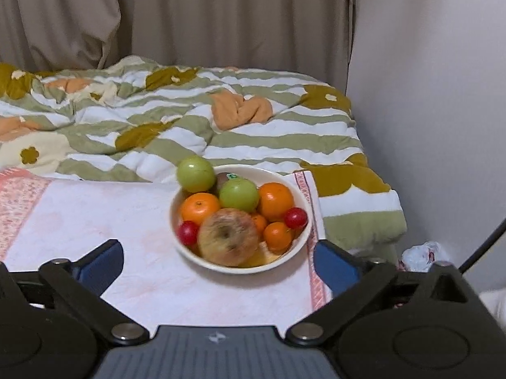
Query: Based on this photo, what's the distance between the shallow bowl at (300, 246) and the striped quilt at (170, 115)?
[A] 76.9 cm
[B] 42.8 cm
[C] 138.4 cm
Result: A
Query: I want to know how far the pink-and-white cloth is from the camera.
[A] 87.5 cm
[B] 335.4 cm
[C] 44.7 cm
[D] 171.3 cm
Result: C
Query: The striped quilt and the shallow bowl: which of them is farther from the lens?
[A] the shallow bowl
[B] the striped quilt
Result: B
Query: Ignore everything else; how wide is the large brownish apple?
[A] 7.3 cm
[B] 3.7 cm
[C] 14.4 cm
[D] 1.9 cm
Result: A
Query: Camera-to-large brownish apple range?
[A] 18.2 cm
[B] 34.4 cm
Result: B
